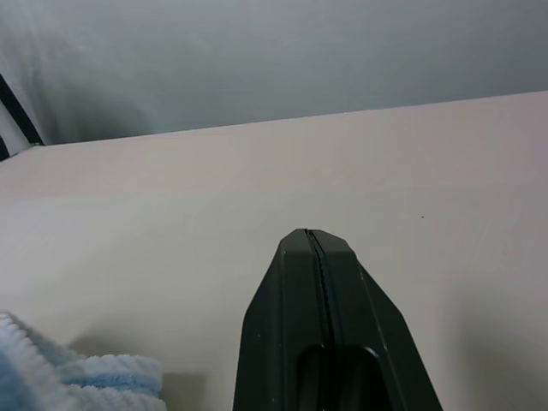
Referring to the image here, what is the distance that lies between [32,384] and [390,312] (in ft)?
0.435

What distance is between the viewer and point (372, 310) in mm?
64

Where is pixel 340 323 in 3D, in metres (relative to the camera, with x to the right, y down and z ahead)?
(0.013, 0.021, 0.061)

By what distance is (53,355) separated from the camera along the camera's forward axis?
0.476 ft

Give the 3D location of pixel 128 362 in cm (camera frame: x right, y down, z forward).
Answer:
(-5.9, 6.6, 14.1)

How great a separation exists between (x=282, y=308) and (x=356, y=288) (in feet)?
0.052

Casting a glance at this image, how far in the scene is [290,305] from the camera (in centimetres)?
6.2

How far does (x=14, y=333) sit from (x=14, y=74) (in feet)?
3.186

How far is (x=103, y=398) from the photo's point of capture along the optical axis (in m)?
0.136

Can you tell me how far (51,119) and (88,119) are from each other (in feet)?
0.365

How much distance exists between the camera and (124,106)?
81.5cm

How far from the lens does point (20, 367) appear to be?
126mm

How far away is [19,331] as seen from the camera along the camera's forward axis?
137mm

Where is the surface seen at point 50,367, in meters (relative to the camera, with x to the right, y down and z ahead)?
(-0.086, 0.064, 0.131)

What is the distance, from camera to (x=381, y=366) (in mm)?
56

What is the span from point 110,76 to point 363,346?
89.0cm

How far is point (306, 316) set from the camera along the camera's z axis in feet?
0.200
